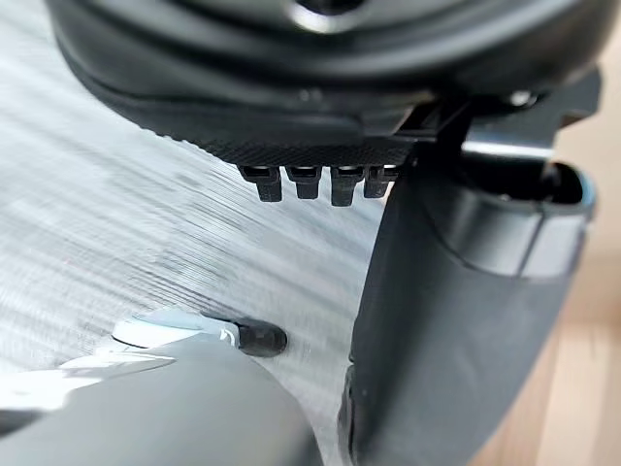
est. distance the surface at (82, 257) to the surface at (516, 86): 65.4 centimetres.
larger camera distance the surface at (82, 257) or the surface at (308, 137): The surface at (82, 257).
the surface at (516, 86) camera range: 4.3 centimetres.
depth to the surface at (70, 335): 48.4 centimetres.
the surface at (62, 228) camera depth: 50.6 centimetres.
